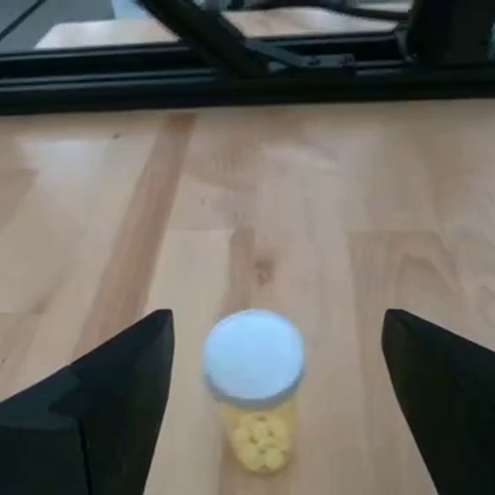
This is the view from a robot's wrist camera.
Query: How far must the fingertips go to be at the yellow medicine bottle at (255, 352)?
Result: 0.9 cm.
